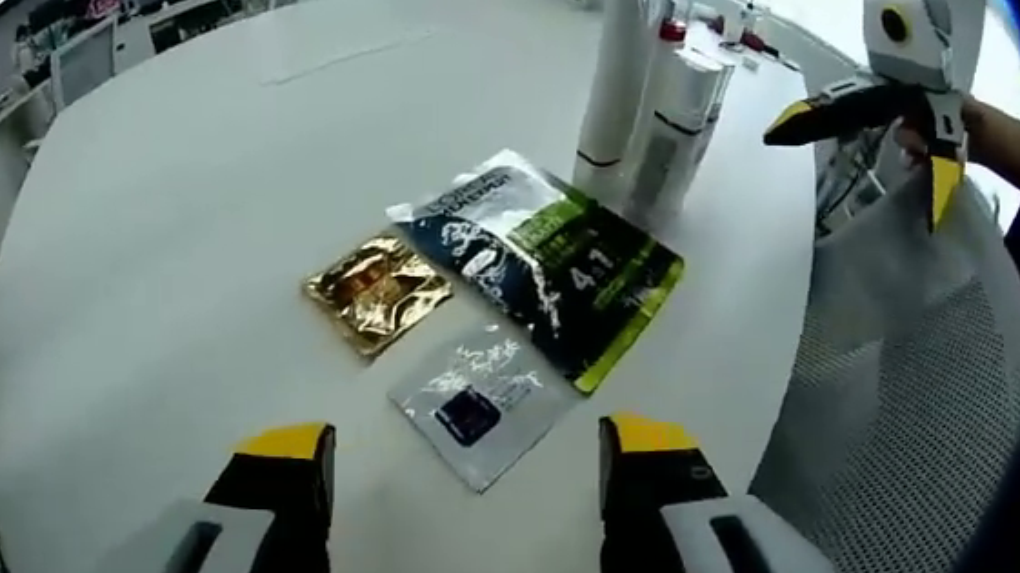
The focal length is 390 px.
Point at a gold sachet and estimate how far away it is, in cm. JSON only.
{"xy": [380, 288], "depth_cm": 20.8}
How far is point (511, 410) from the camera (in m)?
0.16
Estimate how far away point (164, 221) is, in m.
0.24
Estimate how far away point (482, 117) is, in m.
0.34
